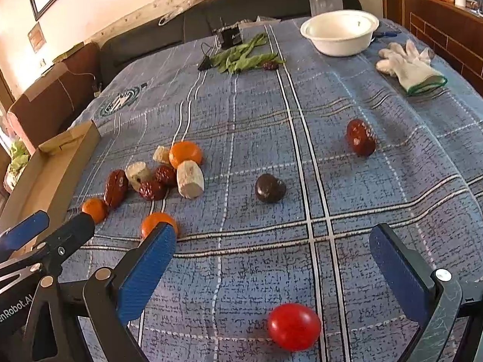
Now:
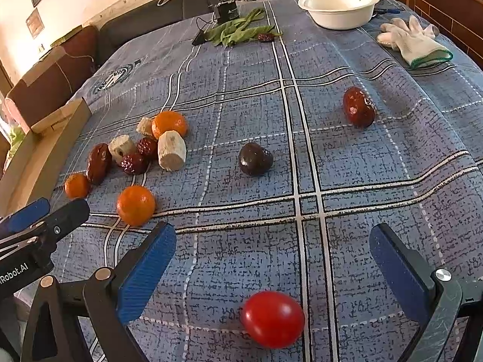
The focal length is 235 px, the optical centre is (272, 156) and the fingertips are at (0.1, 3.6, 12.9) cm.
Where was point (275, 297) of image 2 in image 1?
[294, 308]
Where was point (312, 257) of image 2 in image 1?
[324, 273]
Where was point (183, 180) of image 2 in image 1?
[203, 207]
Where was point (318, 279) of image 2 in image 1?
[330, 291]
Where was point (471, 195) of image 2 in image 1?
[461, 214]
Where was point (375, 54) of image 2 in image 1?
[374, 83]
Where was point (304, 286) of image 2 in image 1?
[318, 298]
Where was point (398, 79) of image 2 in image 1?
[396, 108]
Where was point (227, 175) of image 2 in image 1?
[244, 202]
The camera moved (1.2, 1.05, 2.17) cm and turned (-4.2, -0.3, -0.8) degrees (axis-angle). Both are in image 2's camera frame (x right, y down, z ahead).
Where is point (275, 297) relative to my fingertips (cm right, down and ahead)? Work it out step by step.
Match in image 1: (294, 308)
Lens distortion: too large to triangulate
Depth by eye ≈ 10.1 cm
Right of the camera ≈ 0.1 cm
Down from the camera ≈ 7.0 cm
From the fingertips = (right, down, depth) - fingertips = (0.1, 7.0, 10.1) - (0.1, 3.6, 12.9) = (0.0, 3.4, -2.8) cm
Would the fingertips close on that exact spot? no
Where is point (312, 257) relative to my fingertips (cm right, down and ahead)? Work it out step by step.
Match in image 1: (324, 273)
Lens distortion: too large to triangulate
Depth by eye ≈ 13.0 cm
Right of the camera ≈ 2.4 cm
Down from the camera ≈ 6.1 cm
From the fingertips = (right, down, depth) - fingertips = (2.4, 6.1, 13.0) - (0.1, 3.6, 12.9) = (2.3, 2.5, 0.1) cm
Would the fingertips close on that exact spot? no
